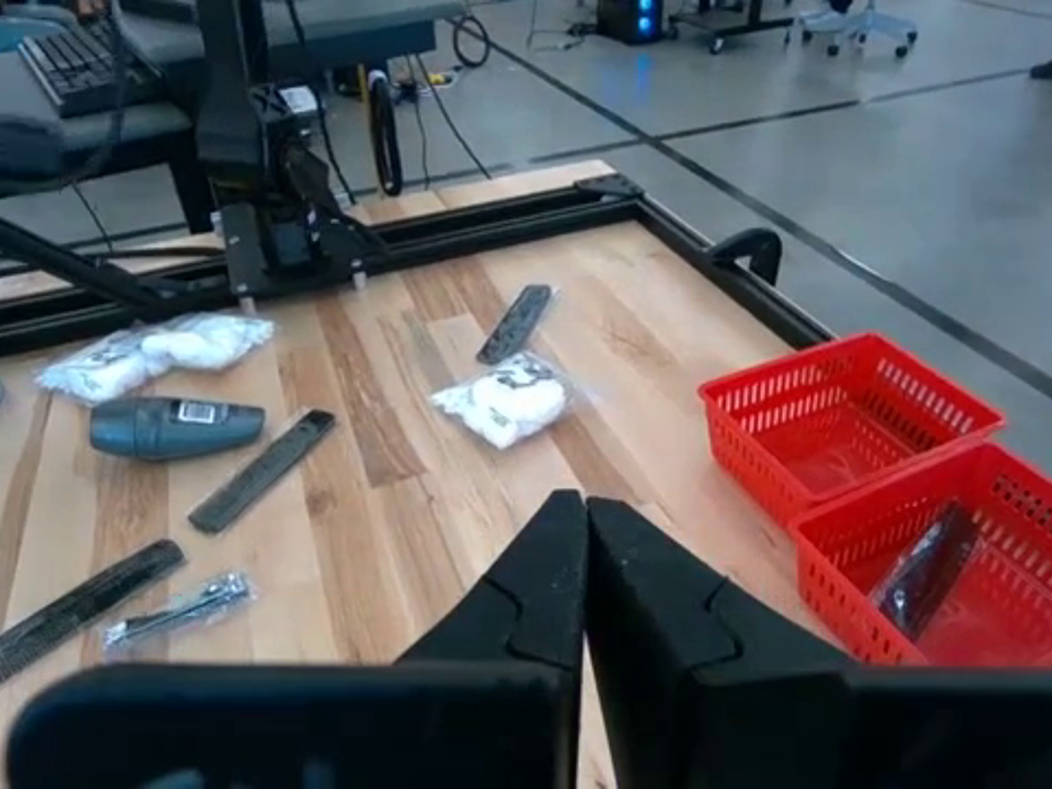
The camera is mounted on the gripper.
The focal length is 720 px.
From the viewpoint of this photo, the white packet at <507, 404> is 51.0 centimeters away.
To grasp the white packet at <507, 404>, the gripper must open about 8.3 centimeters.
